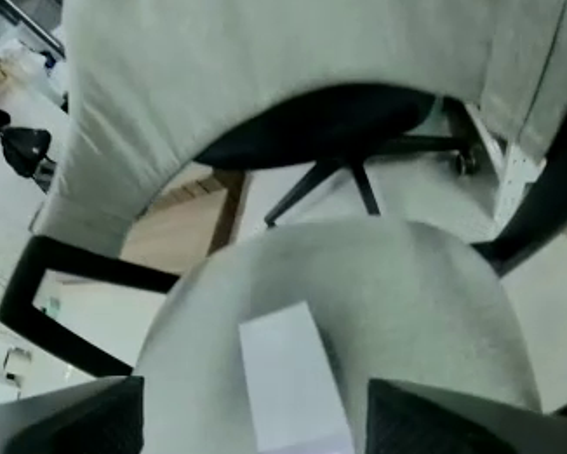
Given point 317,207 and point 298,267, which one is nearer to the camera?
point 298,267

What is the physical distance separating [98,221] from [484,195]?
0.946 m

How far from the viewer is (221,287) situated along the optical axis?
0.323m

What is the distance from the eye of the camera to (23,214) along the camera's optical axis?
5.953 ft

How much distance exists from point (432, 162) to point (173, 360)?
3.068 feet

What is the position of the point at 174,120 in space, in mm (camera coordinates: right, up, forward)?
(-128, 131, 291)

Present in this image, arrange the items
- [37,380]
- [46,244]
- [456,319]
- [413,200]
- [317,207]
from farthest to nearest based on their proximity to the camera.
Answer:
[37,380] → [317,207] → [413,200] → [46,244] → [456,319]

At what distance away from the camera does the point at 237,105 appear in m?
0.279

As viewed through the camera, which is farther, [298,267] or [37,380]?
[37,380]

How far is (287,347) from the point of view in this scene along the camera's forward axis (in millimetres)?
193

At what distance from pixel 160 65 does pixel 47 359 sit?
218.5cm

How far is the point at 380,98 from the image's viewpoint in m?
0.339

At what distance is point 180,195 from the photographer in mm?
1113

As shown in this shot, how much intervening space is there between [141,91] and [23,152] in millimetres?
2601

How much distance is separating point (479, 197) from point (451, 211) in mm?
100

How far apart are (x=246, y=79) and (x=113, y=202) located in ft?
0.743

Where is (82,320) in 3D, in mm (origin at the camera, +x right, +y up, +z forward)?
(-1263, -580, 1299)

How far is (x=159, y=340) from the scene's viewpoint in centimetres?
30.6

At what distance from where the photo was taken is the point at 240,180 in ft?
3.802

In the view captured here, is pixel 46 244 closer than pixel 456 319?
No

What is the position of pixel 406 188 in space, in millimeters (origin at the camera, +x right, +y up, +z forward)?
(402, 129, 836)

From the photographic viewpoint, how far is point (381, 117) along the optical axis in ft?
1.186

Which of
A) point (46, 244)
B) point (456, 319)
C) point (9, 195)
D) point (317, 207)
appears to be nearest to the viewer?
point (456, 319)
